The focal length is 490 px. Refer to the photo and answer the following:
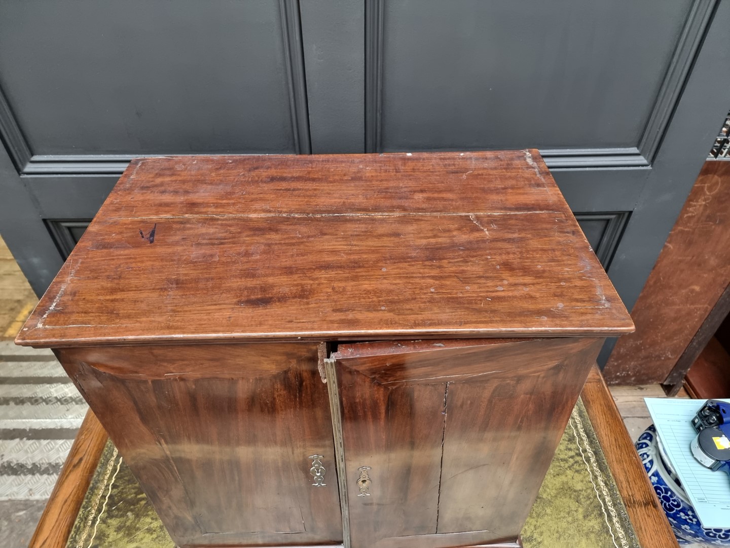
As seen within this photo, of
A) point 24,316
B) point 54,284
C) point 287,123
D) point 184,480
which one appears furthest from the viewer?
point 24,316

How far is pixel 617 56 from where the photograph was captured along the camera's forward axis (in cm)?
95

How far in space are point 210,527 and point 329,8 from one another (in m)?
0.97

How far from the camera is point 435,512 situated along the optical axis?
866 mm

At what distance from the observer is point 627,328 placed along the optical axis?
1.93 ft

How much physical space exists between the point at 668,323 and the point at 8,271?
96.2 inches

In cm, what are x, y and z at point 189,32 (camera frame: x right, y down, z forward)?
(-33, -45, 91)

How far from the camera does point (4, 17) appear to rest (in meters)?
0.88

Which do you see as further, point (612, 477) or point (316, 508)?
point (612, 477)

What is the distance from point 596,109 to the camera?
102 centimetres

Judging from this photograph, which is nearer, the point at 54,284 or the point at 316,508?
the point at 54,284

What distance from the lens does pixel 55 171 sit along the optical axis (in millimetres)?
1056

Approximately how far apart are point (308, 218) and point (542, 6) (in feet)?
1.94

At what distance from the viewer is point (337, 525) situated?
90cm

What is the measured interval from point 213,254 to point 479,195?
429 mm

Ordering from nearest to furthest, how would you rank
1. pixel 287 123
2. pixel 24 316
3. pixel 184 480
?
pixel 184 480 → pixel 287 123 → pixel 24 316

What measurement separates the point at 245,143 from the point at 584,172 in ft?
2.46

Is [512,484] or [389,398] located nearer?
[389,398]

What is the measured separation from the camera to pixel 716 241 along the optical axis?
1.26 meters

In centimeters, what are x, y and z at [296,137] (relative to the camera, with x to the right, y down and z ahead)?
(-15, -29, 104)

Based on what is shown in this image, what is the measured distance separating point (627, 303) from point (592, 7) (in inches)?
31.3

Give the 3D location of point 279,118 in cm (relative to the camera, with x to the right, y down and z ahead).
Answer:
(-18, -32, 102)

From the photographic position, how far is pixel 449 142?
3.44ft
